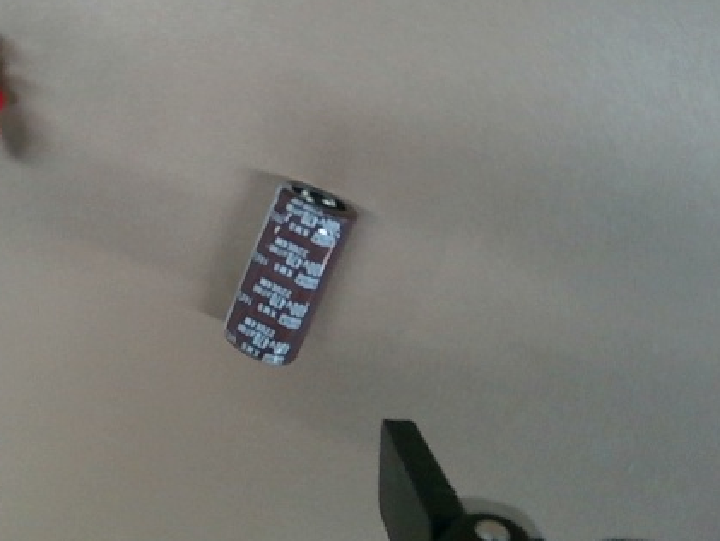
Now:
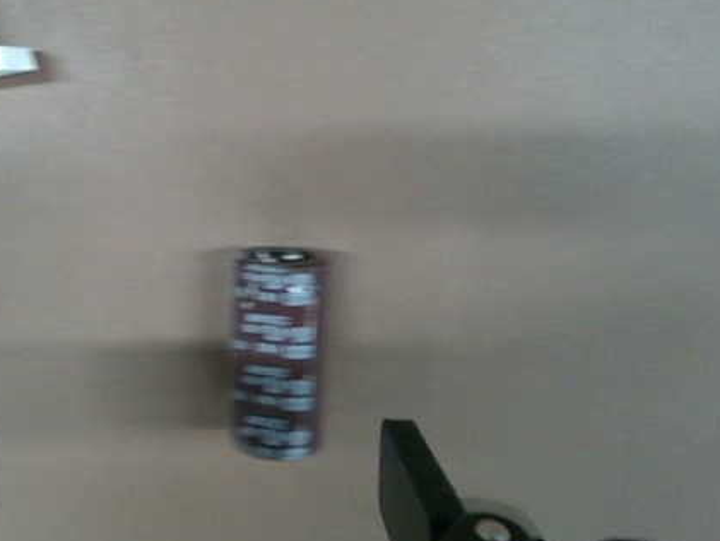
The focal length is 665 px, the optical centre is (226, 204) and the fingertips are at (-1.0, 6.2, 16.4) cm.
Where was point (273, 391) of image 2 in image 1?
[273, 305]
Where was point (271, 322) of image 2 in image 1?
[293, 250]
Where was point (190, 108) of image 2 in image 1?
[287, 44]
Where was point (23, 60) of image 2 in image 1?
out of view
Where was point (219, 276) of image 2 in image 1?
[265, 198]
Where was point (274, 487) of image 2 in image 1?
[243, 377]
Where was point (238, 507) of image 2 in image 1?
[209, 383]
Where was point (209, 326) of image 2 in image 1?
[240, 234]
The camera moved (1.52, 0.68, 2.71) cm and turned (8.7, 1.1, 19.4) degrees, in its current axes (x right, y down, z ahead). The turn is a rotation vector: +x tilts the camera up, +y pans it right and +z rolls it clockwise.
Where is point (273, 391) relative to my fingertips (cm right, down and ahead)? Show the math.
Same point in image 1: (273, 305)
Lens distortion: small
Corrected for the turn = (273, 305) rotated by (-8.7, -1.1, -19.4) degrees = (311, 389)
Shift in x = 311 - 273 = 38 px
Pixels from centre = 311 - 226 = 85 px
Depth = (focal length * move right - pixels from centre * move ahead) / shift = (665 * 1.52 - 85 * 2.71) / 38 = (1010.8 - 230.35) / 38 = 780.45 / 38 = 20.5 cm
Right of the camera = (x - centre x) * depth / focal length = (273 - 226) * 20.5 / 665 = 1.4 cm
Down from the camera = (y - centre y) * depth / focal length = (391 - 204) * 20.5 / 665 = 5.8 cm
Offset = (right, down, depth) - fingertips = (1.4, 5.8, 20.5) - (-1.0, 6.2, 16.4) = (2.4, -0.4, 4.1) cm
Would the fingertips close on that exact spot? no
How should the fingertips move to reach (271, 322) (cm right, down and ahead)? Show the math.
Same point in image 1: (293, 250)
Lens distortion: small
Corrected for the turn = (293, 250) rotated by (-8.7, -1.1, -19.4) degrees = (310, 328)
Shift in x = 310 - 271 = 39 px
Pixels from centre = 310 - 226 = 84 px
Depth = (focal length * move right - pixels from centre * move ahead) / shift = (665 * 1.52 - 84 * 2.71) / 39 = (1010.8 - 227.64) / 39 = 783.16 / 39 = 20.1 cm
Right of the camera = (x - centre x) * depth / focal length = (271 - 226) * 20.1 / 665 = 1.4 cm
Down from the camera = (y - centre y) * depth / focal length = (322 - 204) * 20.1 / 665 = 3.6 cm
Offset = (right, down, depth) - fingertips = (1.4, 3.6, 20.1) - (-1.0, 6.2, 16.4) = (2.4, -2.6, 3.7) cm
Would the fingertips close on that exact spot? no
